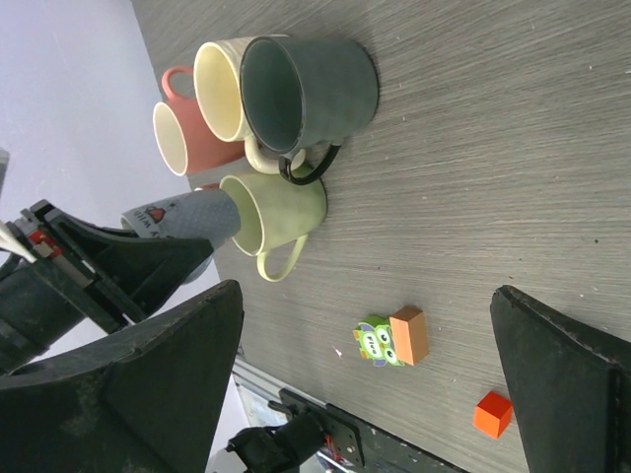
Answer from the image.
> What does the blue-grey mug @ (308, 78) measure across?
4.5 in
